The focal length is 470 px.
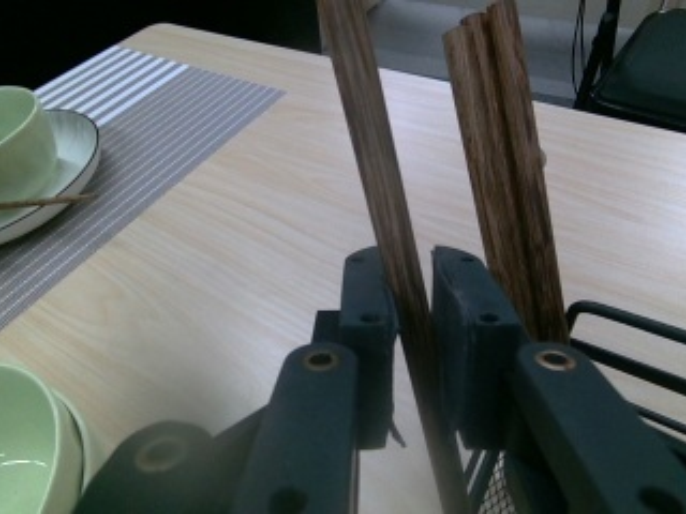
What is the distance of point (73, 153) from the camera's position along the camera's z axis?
0.451 meters

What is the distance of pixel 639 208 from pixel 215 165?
13.58 inches

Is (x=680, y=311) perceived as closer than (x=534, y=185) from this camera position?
No

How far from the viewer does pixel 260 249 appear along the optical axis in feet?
1.144

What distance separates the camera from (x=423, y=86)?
0.457 metres

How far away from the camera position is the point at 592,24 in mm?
1266

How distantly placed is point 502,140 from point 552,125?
319 millimetres

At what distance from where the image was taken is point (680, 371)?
0.242 metres

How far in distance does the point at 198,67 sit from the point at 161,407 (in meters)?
0.421

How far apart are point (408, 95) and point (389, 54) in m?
1.522

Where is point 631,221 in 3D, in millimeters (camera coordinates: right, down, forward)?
(201, -25, 312)

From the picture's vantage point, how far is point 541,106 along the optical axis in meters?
0.412

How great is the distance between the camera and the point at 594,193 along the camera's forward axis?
0.334m

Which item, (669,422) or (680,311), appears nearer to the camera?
(669,422)

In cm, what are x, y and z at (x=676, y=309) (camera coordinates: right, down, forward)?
(19.9, 3.1, 26.5)

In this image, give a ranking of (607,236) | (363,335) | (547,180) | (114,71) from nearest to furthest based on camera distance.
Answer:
1. (363,335)
2. (607,236)
3. (547,180)
4. (114,71)

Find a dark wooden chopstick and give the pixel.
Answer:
[371, 138]

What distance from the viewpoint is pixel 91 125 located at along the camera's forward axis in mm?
439
